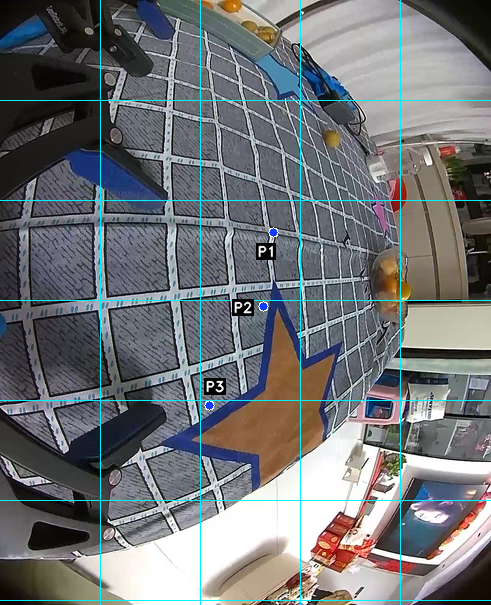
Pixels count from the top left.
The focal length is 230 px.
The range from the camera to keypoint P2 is 16.4 cm.
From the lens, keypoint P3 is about 13.3 cm away.
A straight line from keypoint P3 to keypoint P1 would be 13.1 cm long.
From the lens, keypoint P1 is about 17.1 cm away.
